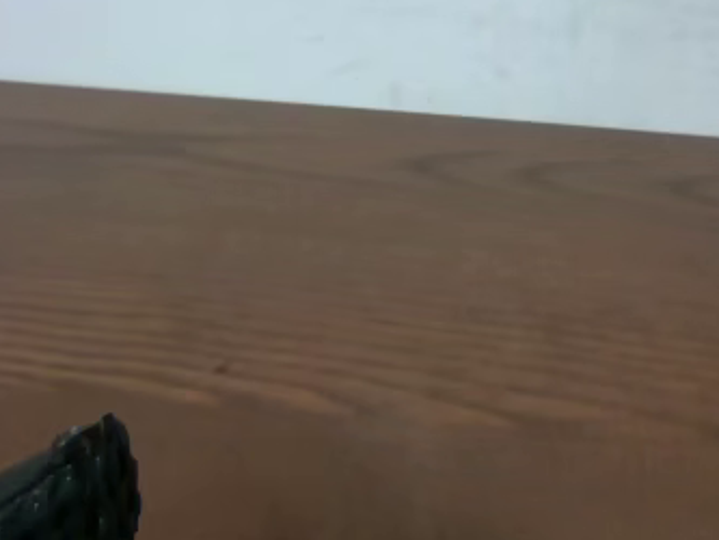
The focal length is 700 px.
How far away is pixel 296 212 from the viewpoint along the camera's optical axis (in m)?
0.47

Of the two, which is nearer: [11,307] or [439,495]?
[439,495]

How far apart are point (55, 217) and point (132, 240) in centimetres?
6.2

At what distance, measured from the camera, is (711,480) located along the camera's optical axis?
0.946 feet

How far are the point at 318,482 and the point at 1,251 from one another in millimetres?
259

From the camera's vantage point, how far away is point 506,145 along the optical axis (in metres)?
0.55

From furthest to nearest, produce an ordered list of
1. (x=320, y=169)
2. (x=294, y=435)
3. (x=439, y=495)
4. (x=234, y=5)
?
1. (x=234, y=5)
2. (x=320, y=169)
3. (x=294, y=435)
4. (x=439, y=495)

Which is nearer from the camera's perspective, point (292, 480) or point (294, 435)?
point (292, 480)

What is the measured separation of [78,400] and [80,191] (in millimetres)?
201

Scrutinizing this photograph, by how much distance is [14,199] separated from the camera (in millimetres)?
492

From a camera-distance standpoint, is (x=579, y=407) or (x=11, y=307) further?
(x=11, y=307)

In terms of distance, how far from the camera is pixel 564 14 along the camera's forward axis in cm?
53.3

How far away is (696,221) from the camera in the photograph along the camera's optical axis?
1.501 ft

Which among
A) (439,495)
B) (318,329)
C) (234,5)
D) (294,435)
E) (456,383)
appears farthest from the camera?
(234,5)

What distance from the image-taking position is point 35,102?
620mm

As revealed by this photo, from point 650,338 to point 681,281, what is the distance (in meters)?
0.06

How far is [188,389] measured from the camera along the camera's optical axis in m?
0.35

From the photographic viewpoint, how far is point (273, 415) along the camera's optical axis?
33.0 cm

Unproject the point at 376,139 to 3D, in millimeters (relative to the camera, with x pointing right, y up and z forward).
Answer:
(15, 105, 563)

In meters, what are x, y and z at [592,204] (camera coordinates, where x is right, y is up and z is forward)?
(0.165, 0.046, 0.478)

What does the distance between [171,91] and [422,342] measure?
0.38 metres

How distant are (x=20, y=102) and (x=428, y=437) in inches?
19.02

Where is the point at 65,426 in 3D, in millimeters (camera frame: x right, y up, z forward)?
(-125, -67, 331)
